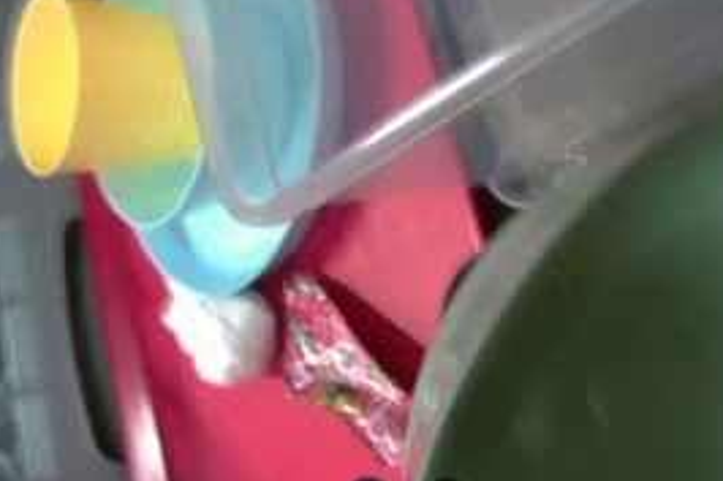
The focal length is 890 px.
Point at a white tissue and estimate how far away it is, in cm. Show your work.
Location: (224, 324)
Endpoints: (214, 381), (221, 300)
Size in the image = √((221 − 214)² + (381 − 300)²) = 81 px
True size ≈ 3.5 cm
Distance from the camera = focal length × true size / size in the image = 890 × 3.5 / 81 = 38.5 cm
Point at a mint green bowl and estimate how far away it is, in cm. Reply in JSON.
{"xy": [615, 357], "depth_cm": 11.4}
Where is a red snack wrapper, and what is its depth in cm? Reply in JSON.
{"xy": [338, 379], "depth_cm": 34.5}
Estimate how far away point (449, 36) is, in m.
0.299
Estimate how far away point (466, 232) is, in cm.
29.8
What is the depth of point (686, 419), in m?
0.119
